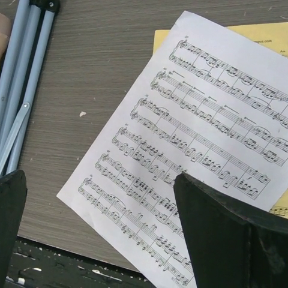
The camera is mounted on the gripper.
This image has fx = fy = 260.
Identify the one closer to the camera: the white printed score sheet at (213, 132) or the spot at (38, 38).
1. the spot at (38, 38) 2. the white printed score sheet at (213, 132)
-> 2
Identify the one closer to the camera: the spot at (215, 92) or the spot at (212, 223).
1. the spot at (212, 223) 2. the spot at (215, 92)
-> 1
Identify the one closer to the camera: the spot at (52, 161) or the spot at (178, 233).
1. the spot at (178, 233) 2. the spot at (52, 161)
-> 1
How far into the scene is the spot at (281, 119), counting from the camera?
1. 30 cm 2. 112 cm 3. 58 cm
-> 1
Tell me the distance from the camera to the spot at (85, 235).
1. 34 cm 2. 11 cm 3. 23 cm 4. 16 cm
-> 1
